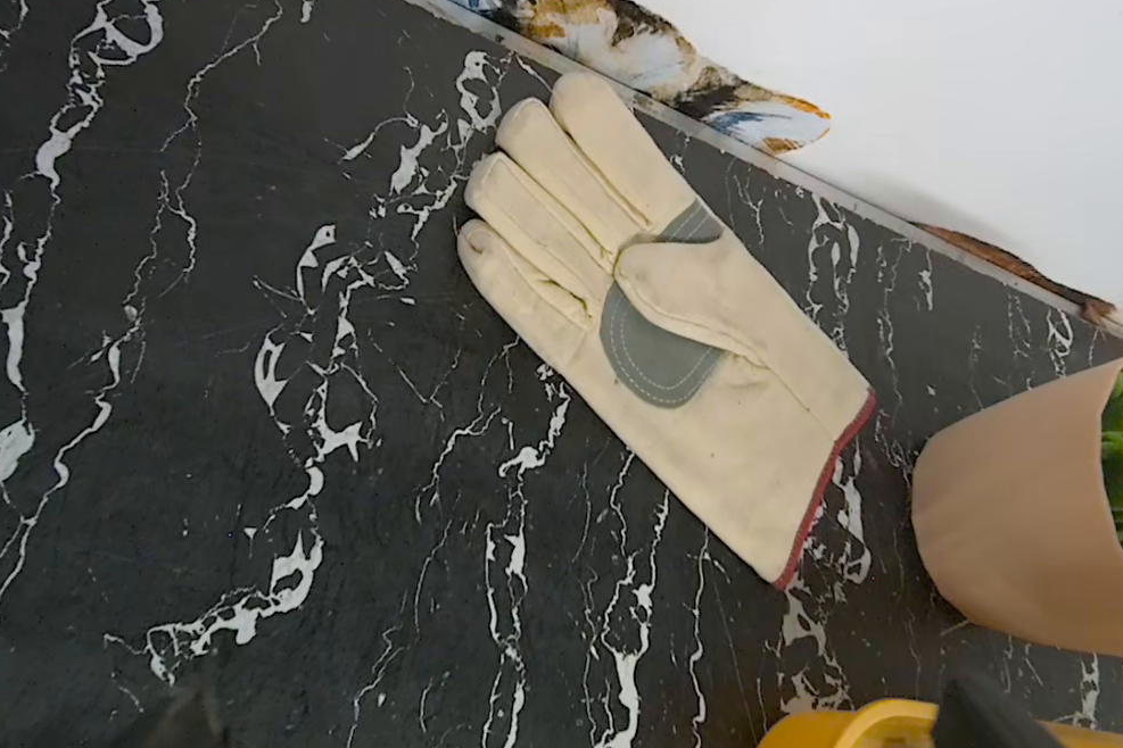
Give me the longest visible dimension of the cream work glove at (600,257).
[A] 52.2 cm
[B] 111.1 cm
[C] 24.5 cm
[C]
